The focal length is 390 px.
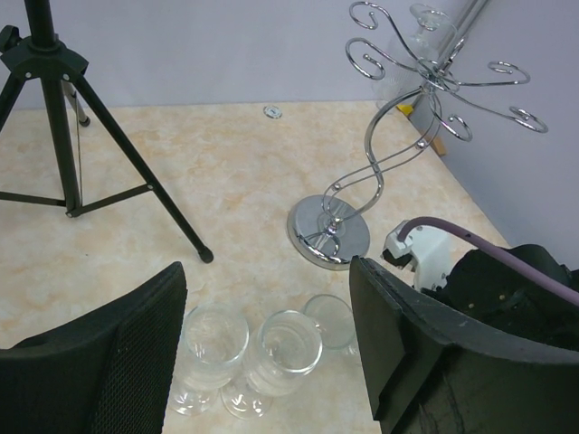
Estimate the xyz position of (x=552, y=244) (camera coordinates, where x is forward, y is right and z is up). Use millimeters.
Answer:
(825, 543, -57)

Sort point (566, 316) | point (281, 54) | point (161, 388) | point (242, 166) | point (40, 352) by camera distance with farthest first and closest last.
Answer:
point (281, 54) → point (242, 166) → point (566, 316) → point (161, 388) → point (40, 352)

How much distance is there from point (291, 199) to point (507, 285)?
1.531ft

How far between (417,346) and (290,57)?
79.3cm

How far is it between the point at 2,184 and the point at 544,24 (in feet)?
3.251

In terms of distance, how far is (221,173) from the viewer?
0.691 meters

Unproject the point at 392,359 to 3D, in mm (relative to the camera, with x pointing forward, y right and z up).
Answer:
(101, 26, -36)

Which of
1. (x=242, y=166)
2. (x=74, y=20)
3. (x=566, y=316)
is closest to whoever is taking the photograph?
(x=566, y=316)

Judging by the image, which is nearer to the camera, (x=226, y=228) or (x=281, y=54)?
(x=226, y=228)

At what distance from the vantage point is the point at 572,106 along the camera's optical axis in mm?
751

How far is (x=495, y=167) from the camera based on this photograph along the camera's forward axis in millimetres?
905

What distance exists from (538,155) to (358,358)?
1.929 feet

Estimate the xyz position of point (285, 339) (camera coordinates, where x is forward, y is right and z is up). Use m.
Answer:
(0.359, -0.004, -0.113)

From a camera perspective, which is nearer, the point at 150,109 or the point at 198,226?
the point at 198,226

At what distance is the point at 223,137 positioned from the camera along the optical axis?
748 millimetres

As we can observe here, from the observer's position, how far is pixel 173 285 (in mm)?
125

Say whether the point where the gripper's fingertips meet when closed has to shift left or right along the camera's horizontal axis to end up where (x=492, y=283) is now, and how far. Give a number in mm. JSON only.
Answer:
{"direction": "right", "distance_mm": 149}

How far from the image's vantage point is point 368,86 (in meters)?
0.957

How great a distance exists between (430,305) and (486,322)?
205mm

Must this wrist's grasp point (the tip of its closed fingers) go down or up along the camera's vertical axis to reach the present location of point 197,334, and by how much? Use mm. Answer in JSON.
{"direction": "down", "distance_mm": 84}

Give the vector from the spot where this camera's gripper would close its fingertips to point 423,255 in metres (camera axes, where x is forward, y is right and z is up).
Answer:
(0.219, 0.131, -0.016)

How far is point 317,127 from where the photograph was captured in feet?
2.825

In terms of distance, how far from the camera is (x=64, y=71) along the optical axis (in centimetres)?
35.1

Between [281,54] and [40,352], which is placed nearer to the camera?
[40,352]

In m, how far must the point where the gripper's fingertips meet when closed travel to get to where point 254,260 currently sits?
0.460

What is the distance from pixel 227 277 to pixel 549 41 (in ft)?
2.479

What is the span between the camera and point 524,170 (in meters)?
0.848
